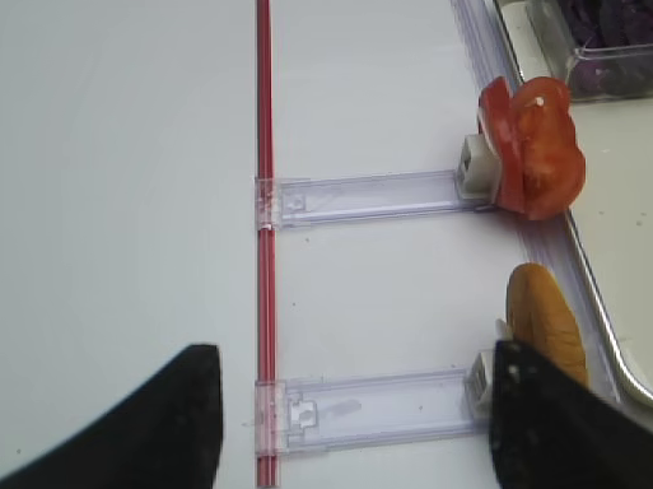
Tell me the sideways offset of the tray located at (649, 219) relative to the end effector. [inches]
7.4 in right

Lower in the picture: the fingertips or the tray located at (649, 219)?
The fingertips

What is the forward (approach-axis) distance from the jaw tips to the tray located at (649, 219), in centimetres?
Around 26.8 cm

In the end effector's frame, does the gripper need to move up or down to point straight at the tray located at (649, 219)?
Down

